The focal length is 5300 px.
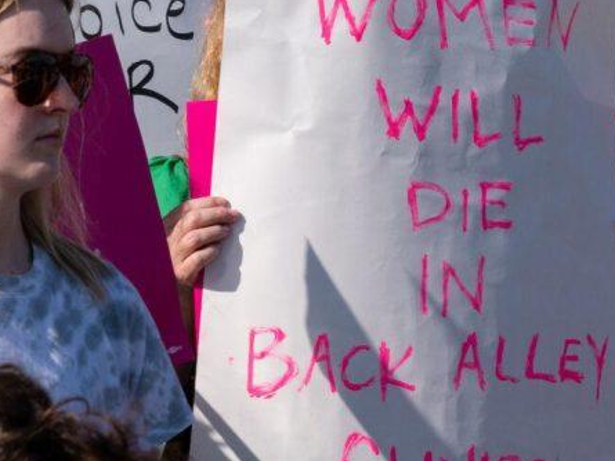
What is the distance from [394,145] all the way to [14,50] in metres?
1.08

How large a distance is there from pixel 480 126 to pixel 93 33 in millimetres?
1955

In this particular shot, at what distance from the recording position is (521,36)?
796cm

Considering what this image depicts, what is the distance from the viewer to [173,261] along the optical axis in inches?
302

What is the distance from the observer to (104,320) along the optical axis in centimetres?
697

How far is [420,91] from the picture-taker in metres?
7.80

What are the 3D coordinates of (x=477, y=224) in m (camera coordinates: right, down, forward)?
(0.25, -0.01, 7.78)

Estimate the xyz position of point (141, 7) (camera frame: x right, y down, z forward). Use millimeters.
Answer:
(-306, -412, 9795)

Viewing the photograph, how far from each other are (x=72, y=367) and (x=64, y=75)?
1.25 ft

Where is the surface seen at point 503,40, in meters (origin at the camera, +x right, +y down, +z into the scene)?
(0.29, -0.28, 7.94)

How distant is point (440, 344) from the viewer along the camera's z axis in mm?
7682

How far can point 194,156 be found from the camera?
797 cm

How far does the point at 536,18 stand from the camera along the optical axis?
800 centimetres

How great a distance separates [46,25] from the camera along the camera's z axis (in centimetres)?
682

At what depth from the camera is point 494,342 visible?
7750 millimetres
